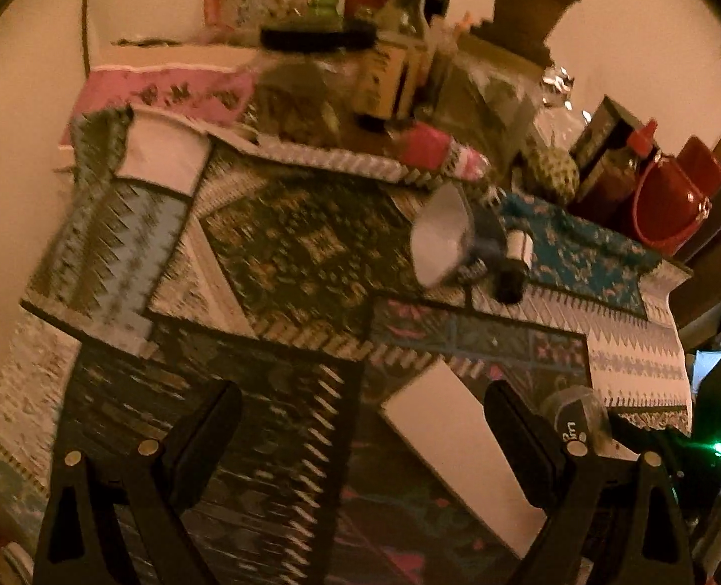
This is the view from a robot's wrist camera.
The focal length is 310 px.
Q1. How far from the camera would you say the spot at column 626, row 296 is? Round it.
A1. 25 centimeters.

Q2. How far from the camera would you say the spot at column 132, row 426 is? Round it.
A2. 14 centimeters.

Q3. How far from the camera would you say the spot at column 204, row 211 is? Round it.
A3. 22 centimeters.

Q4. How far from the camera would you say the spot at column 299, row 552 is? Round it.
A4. 13 centimeters.

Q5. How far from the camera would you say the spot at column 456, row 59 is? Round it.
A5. 21 centimeters.

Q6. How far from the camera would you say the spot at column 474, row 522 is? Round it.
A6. 14 centimeters.

